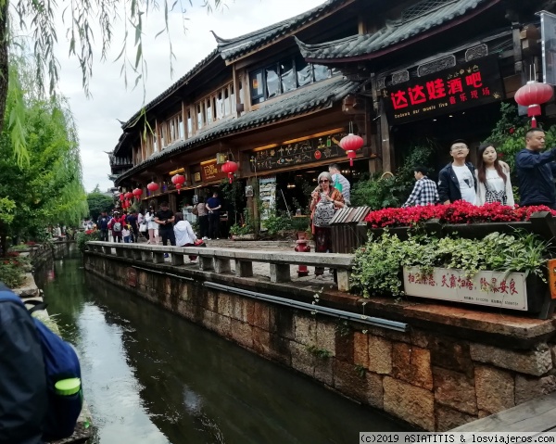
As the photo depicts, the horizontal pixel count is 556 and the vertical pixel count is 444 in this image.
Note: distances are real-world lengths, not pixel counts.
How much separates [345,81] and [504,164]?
21.2 ft

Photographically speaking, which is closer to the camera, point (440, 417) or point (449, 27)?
point (440, 417)

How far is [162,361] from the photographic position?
7.11 meters

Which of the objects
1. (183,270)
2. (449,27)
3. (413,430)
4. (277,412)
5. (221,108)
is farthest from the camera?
(221,108)

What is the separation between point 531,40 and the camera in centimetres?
682

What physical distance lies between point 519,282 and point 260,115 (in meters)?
10.3

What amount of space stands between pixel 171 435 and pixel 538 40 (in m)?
7.59

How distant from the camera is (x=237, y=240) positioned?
13.5 meters

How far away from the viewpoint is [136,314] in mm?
10766

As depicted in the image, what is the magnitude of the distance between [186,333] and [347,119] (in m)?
6.03

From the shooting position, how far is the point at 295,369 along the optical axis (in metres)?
5.75

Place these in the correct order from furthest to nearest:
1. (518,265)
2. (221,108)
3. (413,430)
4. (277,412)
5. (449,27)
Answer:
(221,108) > (449,27) > (277,412) > (413,430) > (518,265)

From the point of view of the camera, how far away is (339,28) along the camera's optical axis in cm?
1144

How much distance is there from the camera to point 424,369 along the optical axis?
3.98 meters

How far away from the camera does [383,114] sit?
9.34m

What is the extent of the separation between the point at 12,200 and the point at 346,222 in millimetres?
6906

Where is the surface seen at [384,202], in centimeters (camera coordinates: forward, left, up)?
(899, -217, 40)

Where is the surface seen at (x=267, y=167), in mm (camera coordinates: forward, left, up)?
(13164, 319, 1638)

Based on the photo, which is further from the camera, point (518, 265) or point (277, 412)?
point (277, 412)

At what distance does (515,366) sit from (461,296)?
69cm

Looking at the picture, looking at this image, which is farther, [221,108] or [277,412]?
[221,108]

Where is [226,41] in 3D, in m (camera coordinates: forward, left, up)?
(15.35, 1.80, 6.31)

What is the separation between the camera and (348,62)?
9.01 meters
